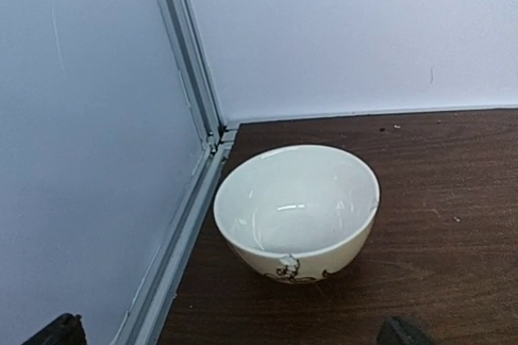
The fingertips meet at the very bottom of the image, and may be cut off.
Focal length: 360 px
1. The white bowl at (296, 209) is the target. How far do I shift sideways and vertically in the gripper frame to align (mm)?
right 52 / down 72
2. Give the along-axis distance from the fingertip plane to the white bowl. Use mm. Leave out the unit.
182
